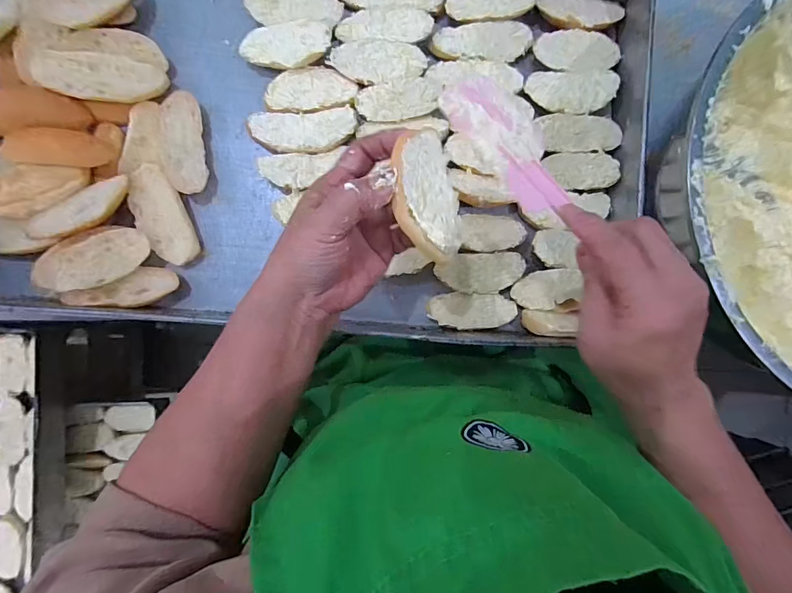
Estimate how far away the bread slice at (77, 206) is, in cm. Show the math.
Opposite edges: (29, 236), (128, 182)
Physical size: about 10.1 cm
Size in the image = sqrt((128 - 29)^2 + (236 - 182)^2) = 113 px
Focal length: about 410 px
Depth = focal length * physical size / size in the image = 410 * 10.1 / 113 = 36.6 cm
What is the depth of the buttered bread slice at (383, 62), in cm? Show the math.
Opposite edges: (331, 66), (424, 53)
Physical size: about 9.2 cm
Size in the image = sqrt((424 - 331)^2 + (66 - 53)^2) = 94 px
Depth = focal length * physical size / size in the image = 410 * 9.2 / 94 = 40.1 cm
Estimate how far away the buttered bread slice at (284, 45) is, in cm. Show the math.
Opposite edges: (238, 53), (331, 36)
Physical size: about 9.0 cm
Size in the image = sqrt((331 - 238)^2 + (53 - 36)^2) = 95 px
Depth = focal length * physical size / size in the image = 410 * 9.0 / 95 = 38.8 cm
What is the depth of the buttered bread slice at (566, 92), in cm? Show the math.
Opposite edges: (523, 89), (619, 88)
Physical size: about 9.7 cm
Size in the image = sqrt((619 - 523)^2 + (89 - 88)^2) = 96 px
Depth = focal length * physical size / size in the image = 410 * 9.7 / 96 = 41.4 cm
